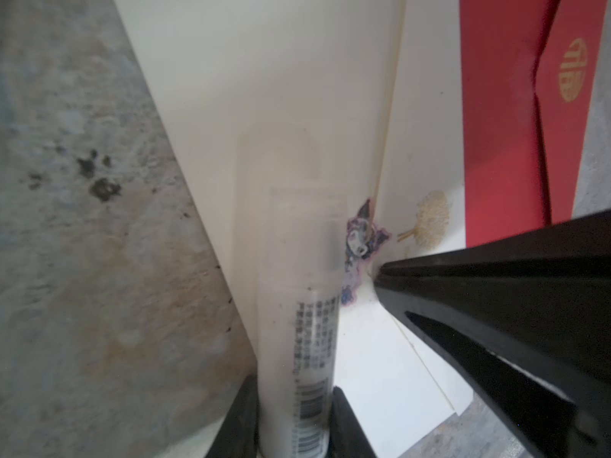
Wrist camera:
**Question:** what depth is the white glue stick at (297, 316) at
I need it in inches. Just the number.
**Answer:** 2.6

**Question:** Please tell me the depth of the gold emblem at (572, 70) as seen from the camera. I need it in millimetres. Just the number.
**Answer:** 142

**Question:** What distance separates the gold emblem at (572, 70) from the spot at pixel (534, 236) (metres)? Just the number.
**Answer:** 0.127

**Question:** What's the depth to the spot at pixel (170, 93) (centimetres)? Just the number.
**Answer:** 6.6

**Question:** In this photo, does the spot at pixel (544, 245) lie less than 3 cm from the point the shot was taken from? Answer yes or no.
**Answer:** no

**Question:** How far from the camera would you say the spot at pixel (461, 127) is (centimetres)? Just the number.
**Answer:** 11.3

